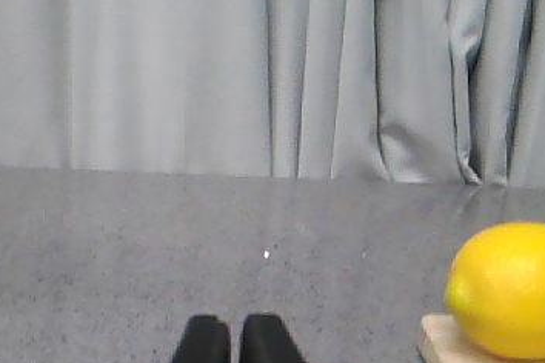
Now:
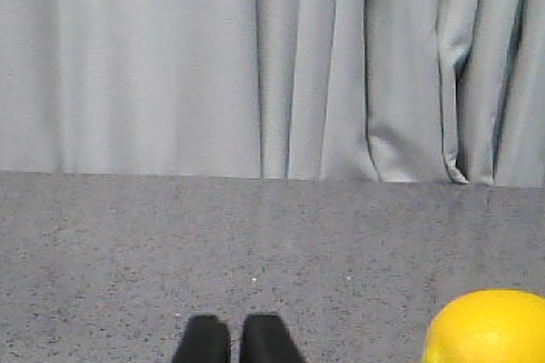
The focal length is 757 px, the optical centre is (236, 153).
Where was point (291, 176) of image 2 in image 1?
[301, 175]
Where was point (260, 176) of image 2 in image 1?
[270, 174]
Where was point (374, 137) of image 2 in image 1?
[386, 136]
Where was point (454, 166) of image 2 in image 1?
[468, 165]
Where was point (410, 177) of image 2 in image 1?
[422, 178]
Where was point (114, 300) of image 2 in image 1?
[122, 268]
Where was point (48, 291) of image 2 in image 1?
[53, 260]
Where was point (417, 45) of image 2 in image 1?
[429, 36]
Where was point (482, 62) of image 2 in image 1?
[494, 54]
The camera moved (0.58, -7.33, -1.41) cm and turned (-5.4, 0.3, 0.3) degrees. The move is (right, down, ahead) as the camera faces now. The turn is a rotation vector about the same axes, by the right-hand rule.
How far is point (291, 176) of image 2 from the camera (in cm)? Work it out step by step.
Same point in image 1: (301, 175)
Lens distortion: small
Corrected for the turn = (301, 175) rotated by (5.4, -0.3, -0.3) degrees = (297, 103)
Disparity in y = 103 - 176 = -73 px
Pixels from centre = 103 - 153 = -50 px
Depth = (focal length · move down - pixels from centre · move ahead) / disparity = (757 · (-7.33) - (-50) · (-1.41)) / (-73) = (-5548.81 - 70.5) / (-73) = -5619.31 / (-73) = 77.0 cm
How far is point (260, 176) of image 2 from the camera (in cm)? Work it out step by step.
Same point in image 1: (270, 174)
Lens distortion: small
Corrected for the turn = (270, 174) rotated by (5.4, -0.3, -0.3) degrees = (266, 102)
Disparity in y = 102 - 176 = -74 px
Pixels from centre = 102 - 153 = -51 px
Depth = (focal length · move down - pixels from centre · move ahead) / disparity = (757 · (-7.33) - (-51) · (-1.41)) / (-74) = (-5548.81 - 71.91) / (-74) = -5620.72 / (-74) = 76.0 cm
